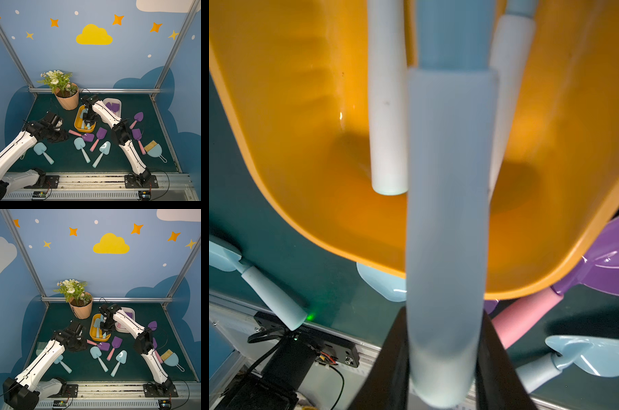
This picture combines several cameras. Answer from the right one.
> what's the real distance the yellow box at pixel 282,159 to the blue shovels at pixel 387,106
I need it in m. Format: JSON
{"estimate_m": 0.061}
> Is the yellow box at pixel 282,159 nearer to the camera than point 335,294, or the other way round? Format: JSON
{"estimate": "yellow box at pixel 282,159"}
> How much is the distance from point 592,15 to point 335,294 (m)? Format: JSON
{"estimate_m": 0.341}
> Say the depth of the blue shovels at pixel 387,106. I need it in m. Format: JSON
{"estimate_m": 0.121}
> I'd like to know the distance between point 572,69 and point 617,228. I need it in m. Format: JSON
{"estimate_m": 0.090}
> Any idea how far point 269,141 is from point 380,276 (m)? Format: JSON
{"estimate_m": 0.154}
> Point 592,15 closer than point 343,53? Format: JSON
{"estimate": true}
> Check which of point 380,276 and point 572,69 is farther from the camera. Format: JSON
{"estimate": "point 380,276"}
